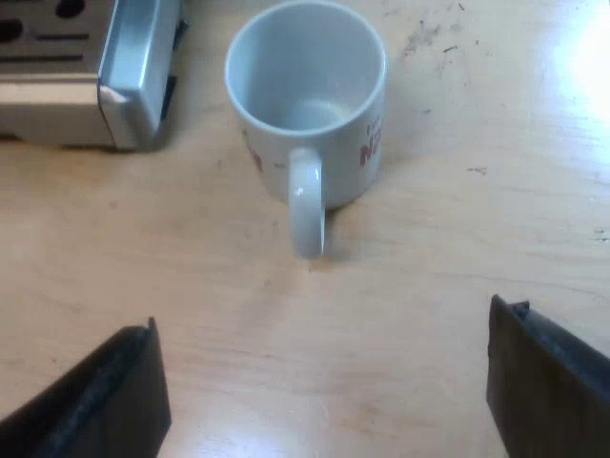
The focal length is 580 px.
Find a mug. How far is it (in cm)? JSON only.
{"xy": [306, 67], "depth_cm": 34.8}
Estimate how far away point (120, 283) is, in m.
0.36
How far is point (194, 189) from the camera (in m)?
0.38
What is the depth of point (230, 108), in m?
0.40
